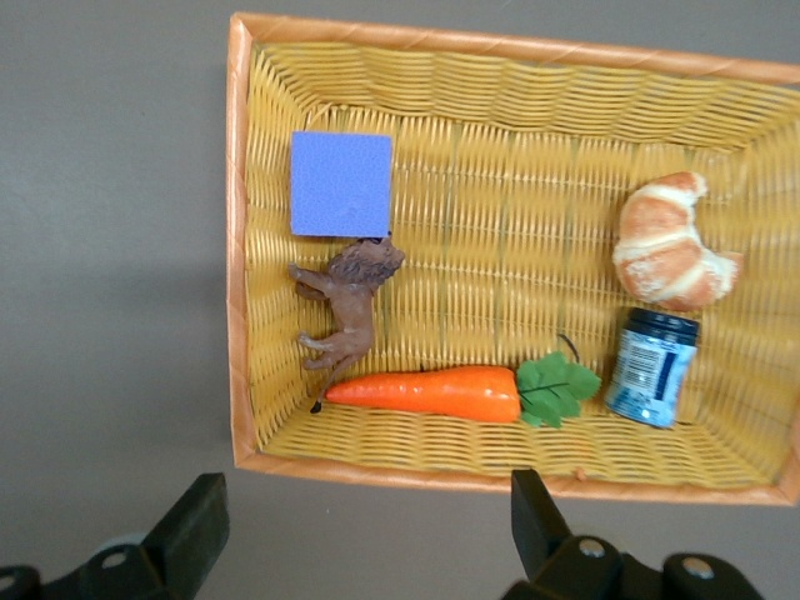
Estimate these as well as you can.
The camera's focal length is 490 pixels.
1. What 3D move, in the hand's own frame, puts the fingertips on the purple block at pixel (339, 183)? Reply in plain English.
You'd move 0.026 m to the left, 0.116 m up and 0.143 m forward.
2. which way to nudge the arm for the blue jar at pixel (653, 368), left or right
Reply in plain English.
Pretty sure it's right.
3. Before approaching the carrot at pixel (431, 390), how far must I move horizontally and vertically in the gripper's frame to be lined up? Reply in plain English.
The alignment correction needed for the carrot at pixel (431, 390) in gripper coordinates is 0.034 m to the right and 0.026 m down.
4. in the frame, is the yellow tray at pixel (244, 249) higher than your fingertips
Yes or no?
Yes.
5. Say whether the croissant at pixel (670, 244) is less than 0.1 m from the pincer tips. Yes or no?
no
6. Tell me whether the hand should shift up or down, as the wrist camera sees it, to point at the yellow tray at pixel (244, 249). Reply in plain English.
Up.
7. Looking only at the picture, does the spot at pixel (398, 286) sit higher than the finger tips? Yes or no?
Yes.
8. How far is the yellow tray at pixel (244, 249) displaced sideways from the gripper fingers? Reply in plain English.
Best guess: 0.086 m to the left.
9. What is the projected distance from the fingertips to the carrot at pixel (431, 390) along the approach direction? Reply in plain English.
About 0.186 m, forward only.
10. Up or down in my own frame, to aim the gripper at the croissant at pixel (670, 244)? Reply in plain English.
For pointing at the croissant at pixel (670, 244), the required vertical shift in the gripper frame is up.
